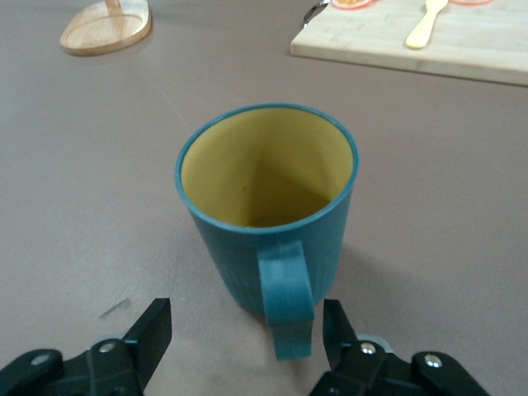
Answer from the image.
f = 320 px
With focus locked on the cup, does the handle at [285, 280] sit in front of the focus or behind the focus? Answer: in front of the focus
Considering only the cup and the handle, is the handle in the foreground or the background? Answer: the foreground
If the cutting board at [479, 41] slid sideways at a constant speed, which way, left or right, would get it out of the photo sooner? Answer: right
